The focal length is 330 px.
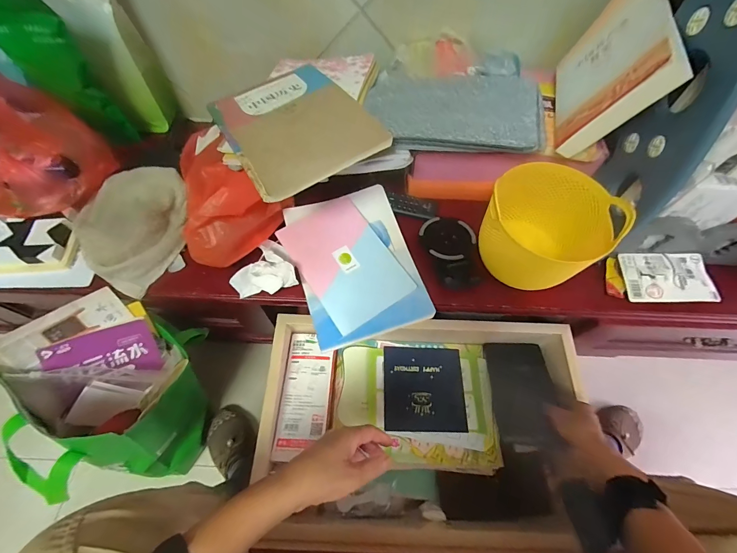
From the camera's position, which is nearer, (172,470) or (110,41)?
(110,41)

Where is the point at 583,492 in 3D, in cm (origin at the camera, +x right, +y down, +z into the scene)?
(24.5, 24.5, 37.9)

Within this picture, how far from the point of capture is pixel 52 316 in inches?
19.48

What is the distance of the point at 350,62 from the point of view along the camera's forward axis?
0.56 meters

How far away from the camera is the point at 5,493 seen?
0.87 metres

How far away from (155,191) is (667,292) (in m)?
0.84

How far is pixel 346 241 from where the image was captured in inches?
22.07

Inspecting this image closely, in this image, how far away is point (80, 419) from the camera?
510 millimetres

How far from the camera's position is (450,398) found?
0.61m

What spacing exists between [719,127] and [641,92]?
0.288 ft

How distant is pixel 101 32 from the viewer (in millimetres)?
561

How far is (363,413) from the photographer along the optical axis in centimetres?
58.9

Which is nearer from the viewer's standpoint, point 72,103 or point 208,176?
point 208,176

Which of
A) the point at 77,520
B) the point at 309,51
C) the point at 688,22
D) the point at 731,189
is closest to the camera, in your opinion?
the point at 77,520

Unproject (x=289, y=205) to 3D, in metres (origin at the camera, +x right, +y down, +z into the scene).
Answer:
(-0.136, -0.122, 0.577)

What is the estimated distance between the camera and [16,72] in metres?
0.58

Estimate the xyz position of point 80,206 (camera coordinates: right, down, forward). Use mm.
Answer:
(-473, -114, 548)

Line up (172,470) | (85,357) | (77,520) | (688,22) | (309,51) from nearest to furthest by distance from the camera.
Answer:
(77,520) → (688,22) → (85,357) → (172,470) → (309,51)

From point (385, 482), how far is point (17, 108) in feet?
2.84

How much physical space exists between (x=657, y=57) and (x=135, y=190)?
0.75 metres

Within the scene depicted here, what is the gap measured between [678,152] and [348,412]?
0.60 meters

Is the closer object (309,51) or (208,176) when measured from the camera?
(208,176)

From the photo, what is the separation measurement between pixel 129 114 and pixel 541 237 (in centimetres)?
78.8
